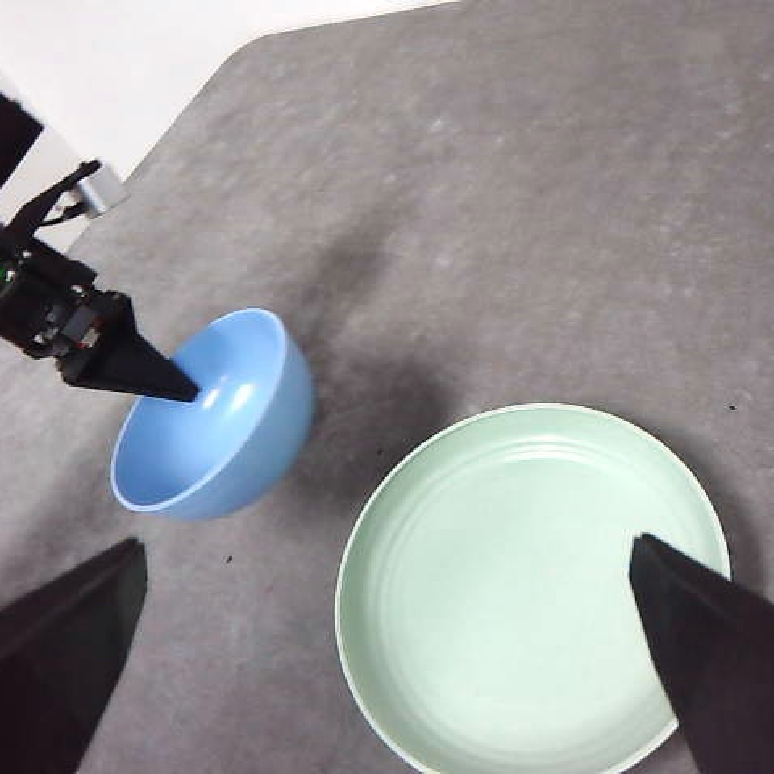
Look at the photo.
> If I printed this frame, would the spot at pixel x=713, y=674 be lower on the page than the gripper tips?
Yes.
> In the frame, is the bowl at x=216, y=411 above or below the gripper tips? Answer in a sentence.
The bowl at x=216, y=411 appears above the gripper tips in the frame.
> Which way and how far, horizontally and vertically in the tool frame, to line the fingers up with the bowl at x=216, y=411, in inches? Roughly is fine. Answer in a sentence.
The in-plane displacement from the gripper axis to the bowl at x=216, y=411 amounts to 5 in to the left and 5 in down.
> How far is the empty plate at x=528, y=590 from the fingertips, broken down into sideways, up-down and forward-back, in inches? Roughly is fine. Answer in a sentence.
Relative to the jaws and in their own frame, the empty plate is 3 in to the right, 6 in down and 8 in forward.
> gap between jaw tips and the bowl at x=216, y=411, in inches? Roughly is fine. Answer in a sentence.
The bowl is located 15 in from the end effector's fingertips.
